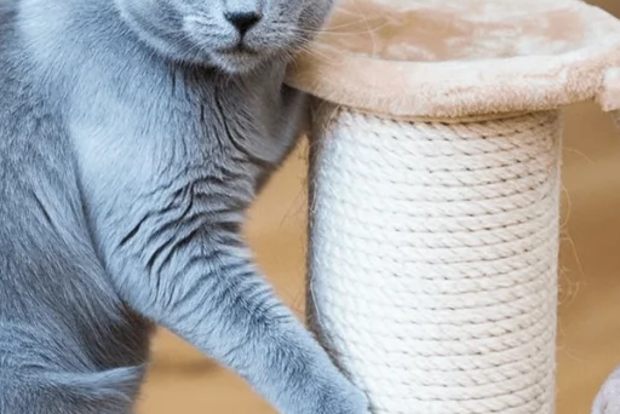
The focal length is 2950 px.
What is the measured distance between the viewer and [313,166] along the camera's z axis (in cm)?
249

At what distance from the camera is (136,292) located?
92.5 inches

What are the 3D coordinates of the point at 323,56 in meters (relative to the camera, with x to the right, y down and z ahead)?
(0.01, -0.12, 2.33)

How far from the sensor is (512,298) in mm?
2349

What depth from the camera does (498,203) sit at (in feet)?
7.57

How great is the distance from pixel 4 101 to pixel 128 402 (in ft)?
0.86

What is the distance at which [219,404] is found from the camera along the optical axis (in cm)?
354

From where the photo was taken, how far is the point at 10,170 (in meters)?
2.33

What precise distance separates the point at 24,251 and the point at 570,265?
1.77m

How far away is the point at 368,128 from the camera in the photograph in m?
2.33

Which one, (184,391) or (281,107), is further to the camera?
(184,391)

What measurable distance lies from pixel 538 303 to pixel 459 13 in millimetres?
291

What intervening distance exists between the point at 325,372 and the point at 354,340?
11 cm

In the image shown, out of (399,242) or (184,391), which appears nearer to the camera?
(399,242)

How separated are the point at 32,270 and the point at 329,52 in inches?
11.5

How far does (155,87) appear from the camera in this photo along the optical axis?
2.31 metres

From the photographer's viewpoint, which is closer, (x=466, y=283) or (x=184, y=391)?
(x=466, y=283)

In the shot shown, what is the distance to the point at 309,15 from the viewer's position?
229 centimetres

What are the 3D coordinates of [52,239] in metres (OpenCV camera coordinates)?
(-0.20, 0.03, 2.33)

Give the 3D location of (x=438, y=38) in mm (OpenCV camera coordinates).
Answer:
(111, -146, 2547)

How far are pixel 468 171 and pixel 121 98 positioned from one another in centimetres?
28
